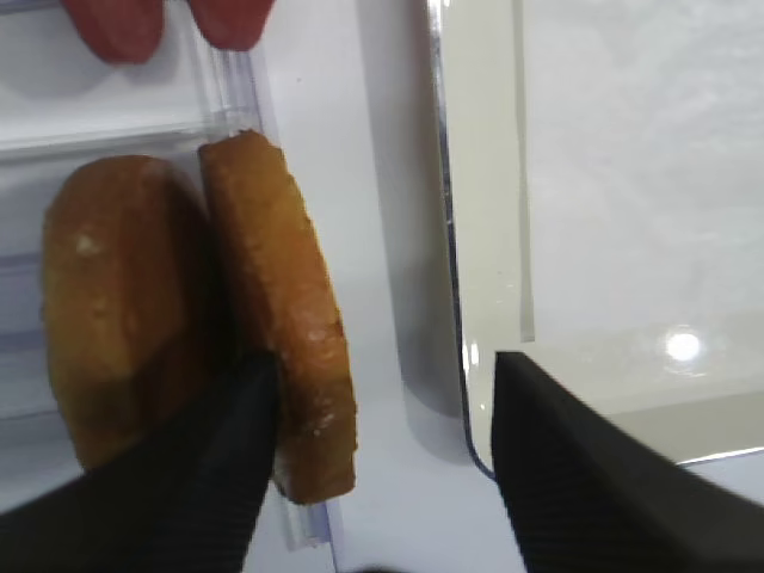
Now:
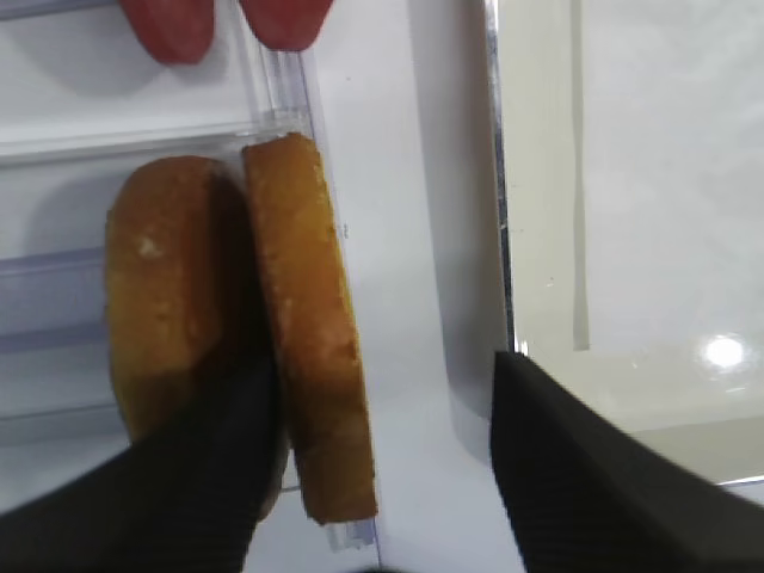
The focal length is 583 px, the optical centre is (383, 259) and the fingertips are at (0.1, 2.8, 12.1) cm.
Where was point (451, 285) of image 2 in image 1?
[403, 285]
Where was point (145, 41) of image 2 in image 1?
[88, 40]
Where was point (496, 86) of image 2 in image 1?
[439, 86]
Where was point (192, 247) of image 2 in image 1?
[133, 244]
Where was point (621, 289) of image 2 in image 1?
[564, 281]
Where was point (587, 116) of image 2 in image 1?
[530, 115]
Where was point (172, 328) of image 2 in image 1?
[109, 325]
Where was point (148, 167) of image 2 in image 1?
[89, 166]
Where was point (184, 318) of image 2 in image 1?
[121, 313]
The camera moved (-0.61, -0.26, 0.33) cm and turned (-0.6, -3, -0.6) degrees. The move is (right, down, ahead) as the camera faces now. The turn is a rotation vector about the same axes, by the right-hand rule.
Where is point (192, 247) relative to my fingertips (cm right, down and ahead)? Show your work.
Same point in image 1: (133, 244)
Lens distortion: small
With the camera's turn undone = (133, 244) rotated by (0.6, 3, 0.6) degrees = (168, 236)
Shift in x = 168 - 192 = -24 px
Pixels from centre = 168 - 383 = -215 px
Depth = (focal length * move right - pixels from centre * move ahead) / shift = (583 * (-0.61) - (-215) * 0.33) / (-24) = (-355.63 - (-70.95)) / (-24) = -284.68 / (-24) = 11.9 cm
Right of the camera = (x - centre x) * depth / focal length = (192 - 383) * 11.9 / 583 = -3.9 cm
Down from the camera = (y - centre y) * depth / focal length = (247 - 259) * 11.9 / 583 = -0.2 cm
From the fingertips = (right, down, depth) - fingertips = (-3.9, -0.2, 11.9) - (0.1, 2.8, 12.1) = (-4.0, -3.0, -0.2) cm
If I closed now, would that point be between the fingertips? no
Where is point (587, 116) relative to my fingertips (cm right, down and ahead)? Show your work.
Same point in image 1: (530, 115)
Lens distortion: small
With the camera's turn undone = (530, 115) rotated by (0.6, 3, 0.6) degrees = (565, 108)
Shift in x = 565 - 587 = -22 px
Pixels from centre = 565 - 383 = 182 px
Depth = (focal length * move right - pixels from centre * move ahead) / shift = (583 * (-0.61) - 182 * 0.33) / (-22) = (-355.63 - 60.06) / (-22) = -415.69 / (-22) = 18.9 cm
Right of the camera = (x - centre x) * depth / focal length = (587 - 383) * 18.9 / 583 = 6.6 cm
Down from the camera = (y - centre y) * depth / focal length = (116 - 259) * 18.9 / 583 = -4.6 cm
From the fingertips = (right, down, depth) - fingertips = (6.6, -4.6, 18.9) - (0.1, 2.8, 12.1) = (6.5, -7.4, 6.8) cm
If I closed now, would that point be between the fingertips? no
